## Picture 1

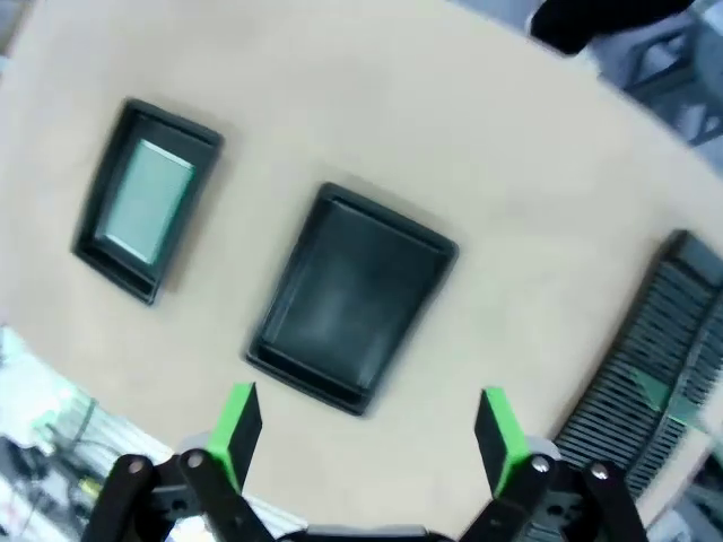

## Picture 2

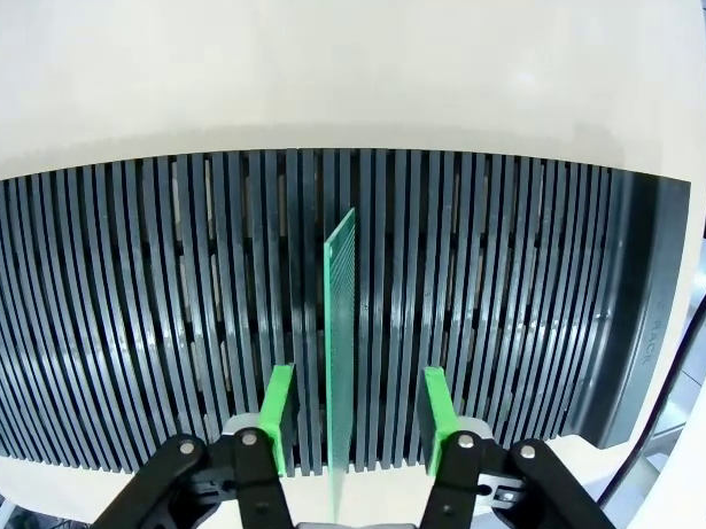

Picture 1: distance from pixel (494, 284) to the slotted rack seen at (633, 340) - 164 millimetres
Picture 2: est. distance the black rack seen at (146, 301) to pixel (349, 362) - 104 millimetres
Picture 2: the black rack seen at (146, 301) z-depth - 177 millimetres
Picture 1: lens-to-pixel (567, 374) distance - 381 millimetres
